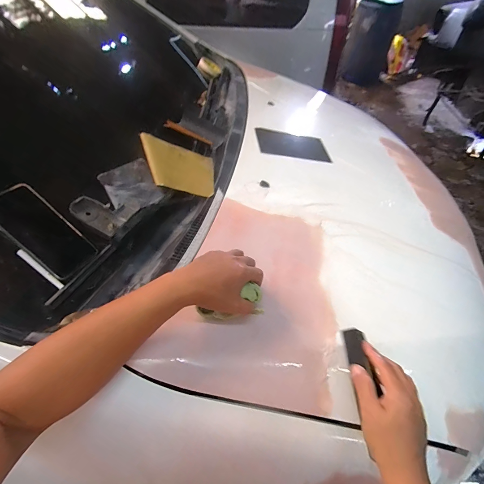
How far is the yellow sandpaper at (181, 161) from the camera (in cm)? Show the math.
Endpoints: (140, 133), (213, 193)
Actual span: about 22.5 cm
Apparent span = sqrt((213 - 140)^2 + (193 - 133)^2) = 94 px
Focal length: about 290 px
Depth = focal length * actual span / apparent span = 290 * 22.5 / 94 = 69.4 cm
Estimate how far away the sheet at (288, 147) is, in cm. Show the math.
Endpoints: (257, 140), (327, 153)
Actual span: about 22.3 cm
Apparent span = sqrt((327 - 257)^2 + (153 - 140)^2) = 71 px
Depth = focal length * actual span / apparent span = 290 * 22.3 / 71 = 91.1 cm
